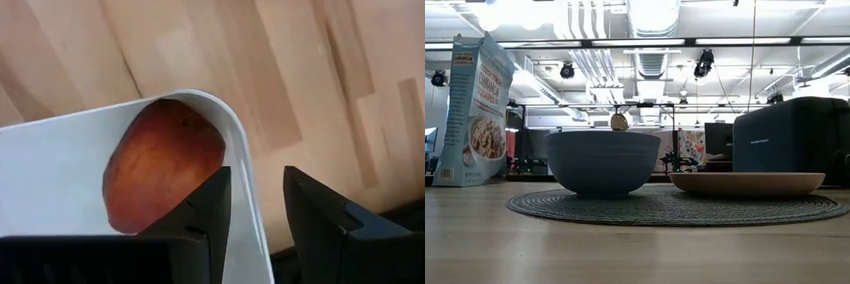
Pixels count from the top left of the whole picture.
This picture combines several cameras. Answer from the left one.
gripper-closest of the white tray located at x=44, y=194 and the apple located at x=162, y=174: The apple.
